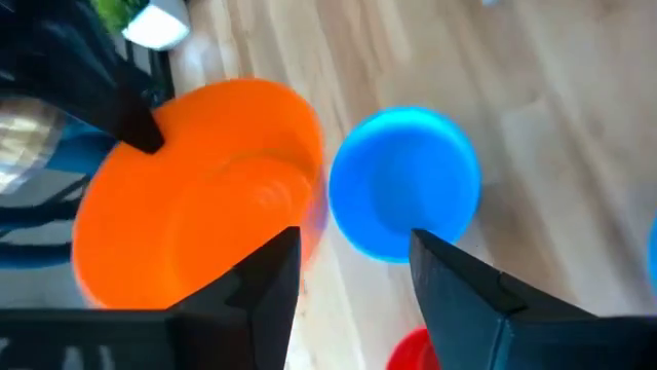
The along-axis distance from the fingertips to the blue bowl located at (404,183) works out to 17 cm.
In this image, the blue bowl located at (404,183) sits on the gripper's right.
